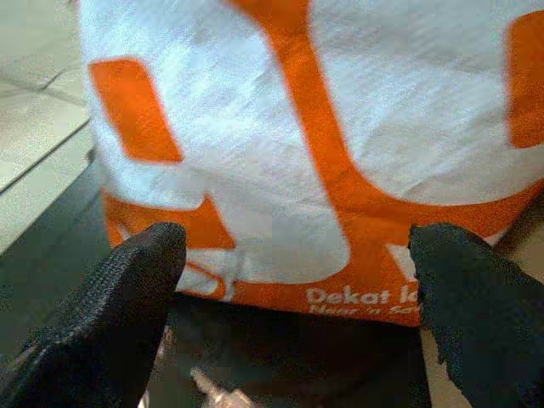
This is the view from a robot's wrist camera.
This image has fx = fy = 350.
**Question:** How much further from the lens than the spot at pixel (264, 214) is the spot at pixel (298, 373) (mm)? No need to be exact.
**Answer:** Compared with the spot at pixel (264, 214), the spot at pixel (298, 373) is farther from the lens by 56 millimeters.

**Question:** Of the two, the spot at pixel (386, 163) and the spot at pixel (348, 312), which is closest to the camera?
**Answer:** From the camera's viewpoint, the closer of the spot at pixel (386, 163) and the spot at pixel (348, 312) is the spot at pixel (386, 163).

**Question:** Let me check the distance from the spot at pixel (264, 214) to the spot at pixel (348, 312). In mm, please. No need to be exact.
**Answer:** The vector from the spot at pixel (264, 214) to the spot at pixel (348, 312) has a length of 106 millimeters.

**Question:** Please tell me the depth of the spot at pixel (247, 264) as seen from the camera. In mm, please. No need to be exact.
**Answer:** The camera is separated from the spot at pixel (247, 264) by 229 millimeters.

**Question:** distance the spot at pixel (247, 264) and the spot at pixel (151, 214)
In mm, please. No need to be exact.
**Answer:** The spot at pixel (247, 264) and the spot at pixel (151, 214) are 70 millimeters apart.

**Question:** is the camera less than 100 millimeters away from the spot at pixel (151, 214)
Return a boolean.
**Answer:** false

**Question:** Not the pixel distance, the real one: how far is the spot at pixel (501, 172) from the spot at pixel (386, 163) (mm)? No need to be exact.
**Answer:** The vector from the spot at pixel (501, 172) to the spot at pixel (386, 163) has a length of 55 millimeters.

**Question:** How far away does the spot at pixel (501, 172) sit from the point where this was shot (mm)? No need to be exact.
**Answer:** The camera is separated from the spot at pixel (501, 172) by 164 millimeters.

